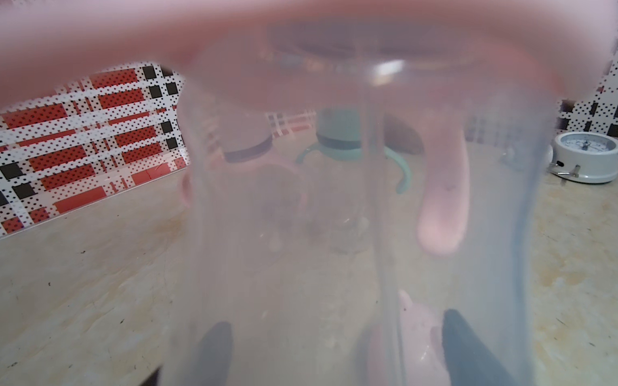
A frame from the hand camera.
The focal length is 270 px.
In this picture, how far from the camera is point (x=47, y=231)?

0.431 meters

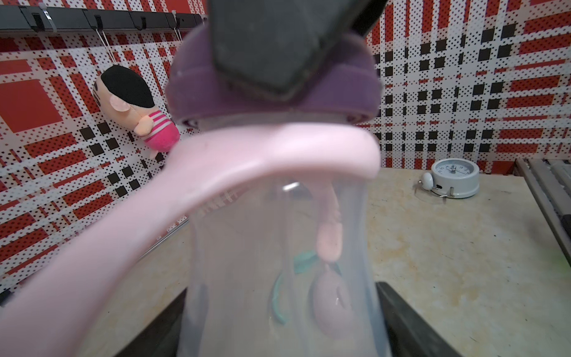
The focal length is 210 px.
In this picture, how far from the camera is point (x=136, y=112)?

0.408 meters

